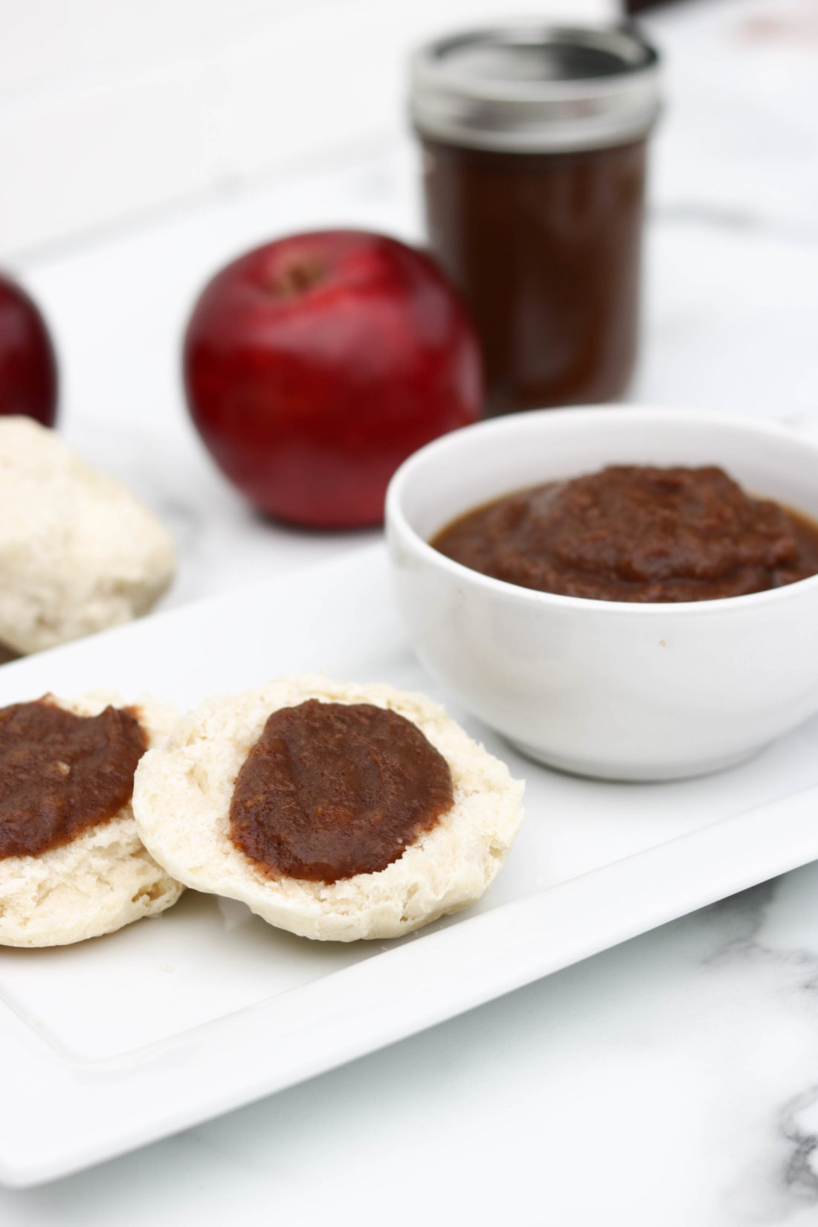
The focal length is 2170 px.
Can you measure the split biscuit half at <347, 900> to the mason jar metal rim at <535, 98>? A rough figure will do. In the real scene, the split biscuit half at <347, 900> and the mason jar metal rim at <535, 98> are separated by 253 mm, point to point.
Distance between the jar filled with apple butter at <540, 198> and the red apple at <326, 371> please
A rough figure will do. Measured in 3D, the distance from the jar filled with apple butter at <540, 198> to the red apple at <326, 371> is 80 mm.
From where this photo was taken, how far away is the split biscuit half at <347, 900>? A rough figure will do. The camera sees the split biscuit half at <347, 900> at a depth of 422 mm.
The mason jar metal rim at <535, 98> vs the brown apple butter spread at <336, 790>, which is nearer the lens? From the camera's viewpoint, the closer of the mason jar metal rim at <535, 98> and the brown apple butter spread at <336, 790> is the brown apple butter spread.
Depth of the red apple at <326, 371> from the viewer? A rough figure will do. The camera's distance to the red apple at <326, 371> comes out to 573 mm.
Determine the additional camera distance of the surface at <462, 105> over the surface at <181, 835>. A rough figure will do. The depth offset of the surface at <462, 105> relative to the surface at <181, 835> is 162 mm.
